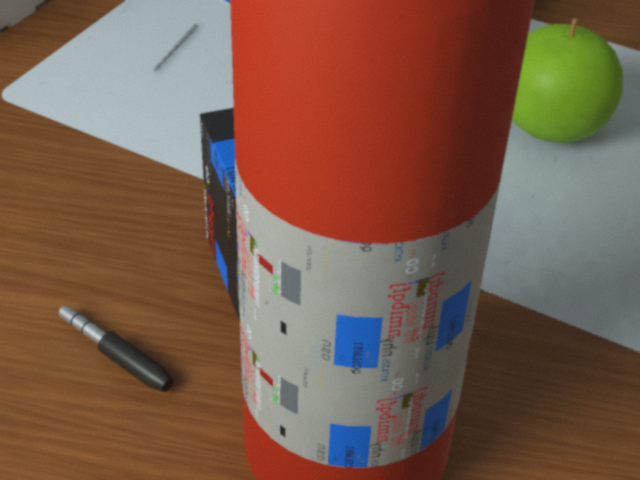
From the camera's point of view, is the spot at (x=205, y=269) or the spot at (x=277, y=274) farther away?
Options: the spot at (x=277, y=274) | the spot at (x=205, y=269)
the spot at (x=205, y=269)

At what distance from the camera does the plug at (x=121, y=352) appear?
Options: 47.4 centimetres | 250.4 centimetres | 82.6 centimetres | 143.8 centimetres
47.4 centimetres

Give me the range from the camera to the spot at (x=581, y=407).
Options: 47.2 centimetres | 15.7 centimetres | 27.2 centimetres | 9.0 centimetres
47.2 centimetres

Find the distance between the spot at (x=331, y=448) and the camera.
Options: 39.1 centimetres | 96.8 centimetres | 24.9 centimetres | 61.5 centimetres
39.1 centimetres

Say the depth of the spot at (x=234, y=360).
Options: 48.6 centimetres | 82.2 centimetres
48.6 centimetres

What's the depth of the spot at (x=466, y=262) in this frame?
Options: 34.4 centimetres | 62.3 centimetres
34.4 centimetres

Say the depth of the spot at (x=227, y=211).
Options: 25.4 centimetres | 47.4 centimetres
47.4 centimetres

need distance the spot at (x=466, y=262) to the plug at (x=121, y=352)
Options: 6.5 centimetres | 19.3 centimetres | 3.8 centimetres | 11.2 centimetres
19.3 centimetres

